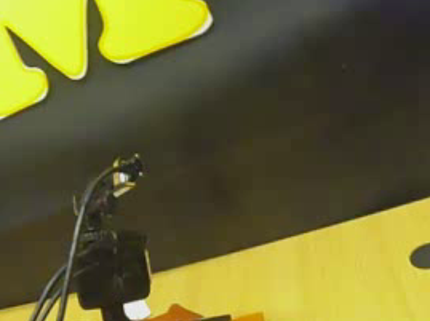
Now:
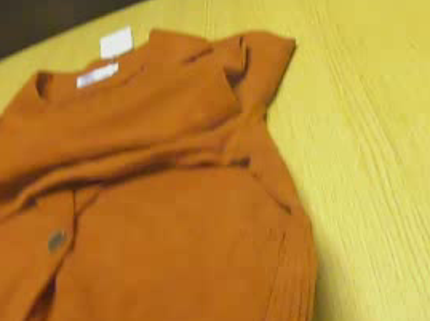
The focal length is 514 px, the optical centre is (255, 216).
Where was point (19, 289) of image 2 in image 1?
out of view
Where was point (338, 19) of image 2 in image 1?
out of view
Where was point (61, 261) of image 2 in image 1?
out of view
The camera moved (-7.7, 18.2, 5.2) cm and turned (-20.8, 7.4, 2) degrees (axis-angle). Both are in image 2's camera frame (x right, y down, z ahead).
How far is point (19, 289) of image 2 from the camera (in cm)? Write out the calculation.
Same point in image 1: out of view, so can't triangulate
Estimated depth ~ 34.7 cm
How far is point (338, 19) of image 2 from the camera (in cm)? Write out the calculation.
Same point in image 1: out of view, so can't triangulate
Estimated depth ~ 51.2 cm
